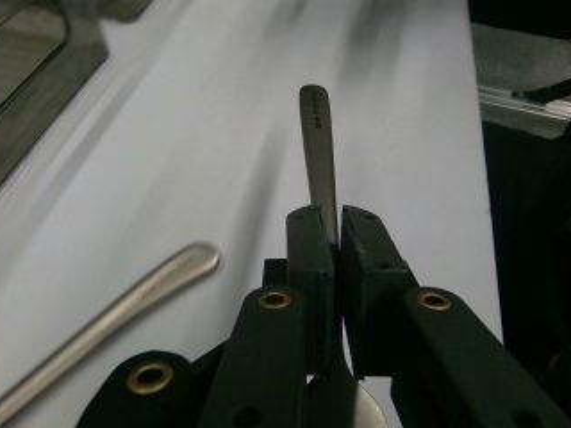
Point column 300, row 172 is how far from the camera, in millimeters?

approx. 227mm

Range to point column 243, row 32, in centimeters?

approx. 29.9cm

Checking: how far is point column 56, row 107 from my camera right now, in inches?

approx. 9.2in

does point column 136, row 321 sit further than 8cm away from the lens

yes

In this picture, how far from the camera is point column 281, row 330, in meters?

approx. 0.063m

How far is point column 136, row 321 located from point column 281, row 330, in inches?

approx. 5.1in

